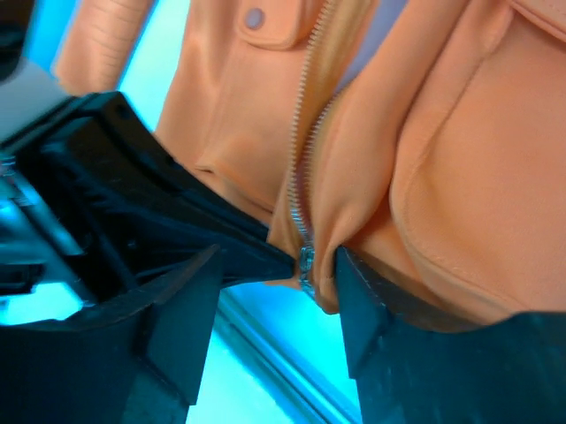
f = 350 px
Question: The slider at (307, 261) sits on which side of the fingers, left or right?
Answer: right

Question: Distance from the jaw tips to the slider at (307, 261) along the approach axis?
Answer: 12 millimetres

